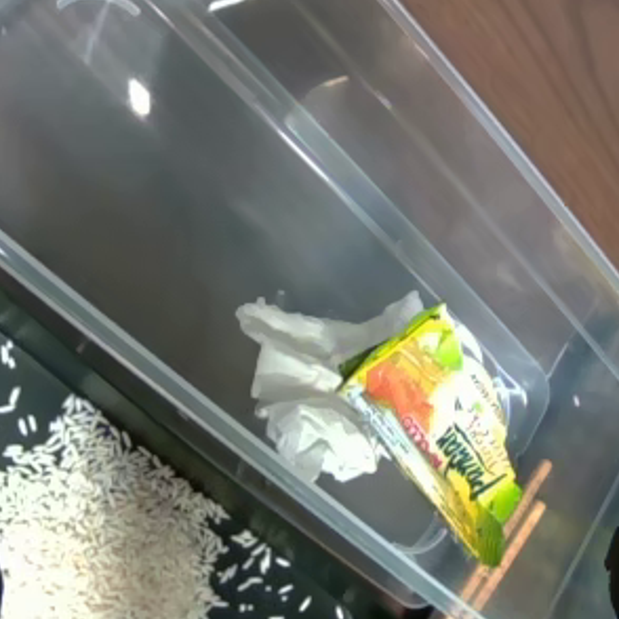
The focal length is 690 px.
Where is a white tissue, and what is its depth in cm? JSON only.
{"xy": [325, 445], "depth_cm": 26.5}
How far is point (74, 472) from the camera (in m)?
0.260
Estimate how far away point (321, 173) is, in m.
0.306
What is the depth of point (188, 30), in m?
0.278
